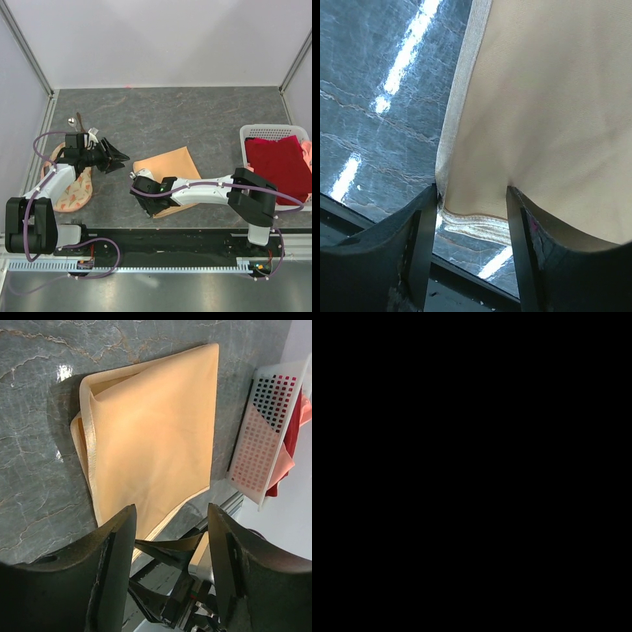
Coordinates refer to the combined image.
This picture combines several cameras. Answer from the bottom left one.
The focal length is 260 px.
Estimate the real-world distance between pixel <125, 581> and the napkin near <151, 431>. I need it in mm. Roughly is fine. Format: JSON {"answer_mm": 206}
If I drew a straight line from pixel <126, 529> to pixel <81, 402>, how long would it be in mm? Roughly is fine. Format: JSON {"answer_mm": 118}
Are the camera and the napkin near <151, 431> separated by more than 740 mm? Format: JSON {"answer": false}
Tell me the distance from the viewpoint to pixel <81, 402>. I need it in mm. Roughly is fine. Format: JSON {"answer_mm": 194}
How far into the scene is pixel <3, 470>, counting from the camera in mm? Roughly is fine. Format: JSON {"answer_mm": 181}
